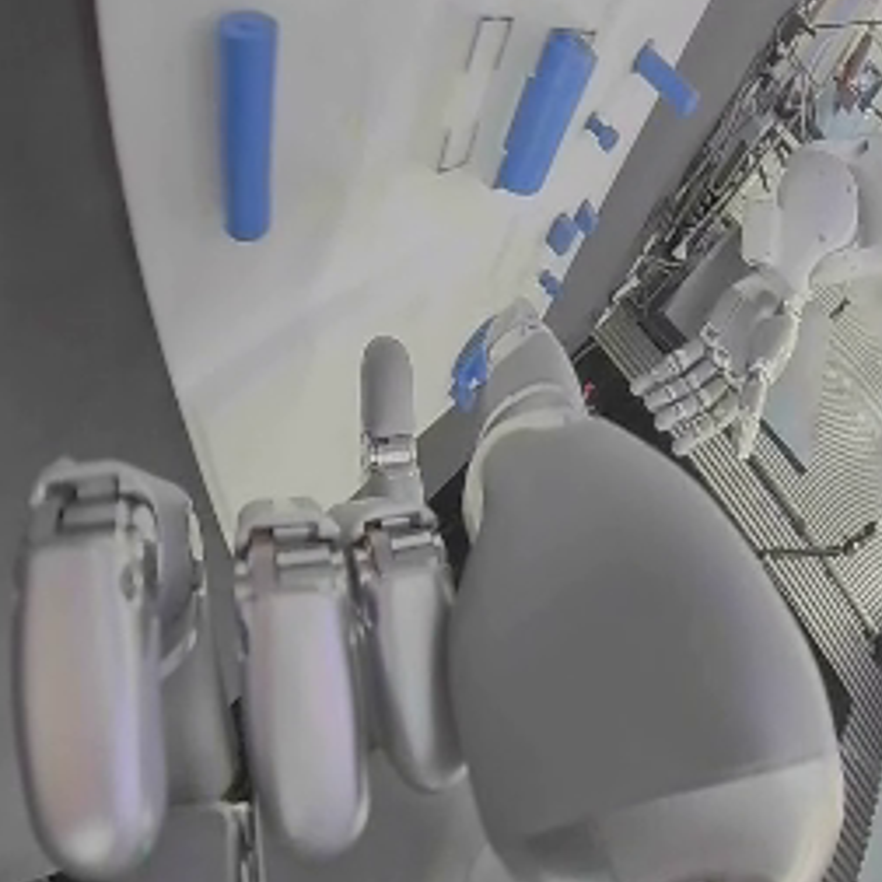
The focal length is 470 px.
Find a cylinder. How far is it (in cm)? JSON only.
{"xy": [250, 124], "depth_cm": 9.5}
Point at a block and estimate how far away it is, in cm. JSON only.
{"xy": [544, 110], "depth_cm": 17.7}
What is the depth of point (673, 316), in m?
0.862
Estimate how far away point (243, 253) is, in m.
0.138
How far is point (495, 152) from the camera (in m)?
0.198
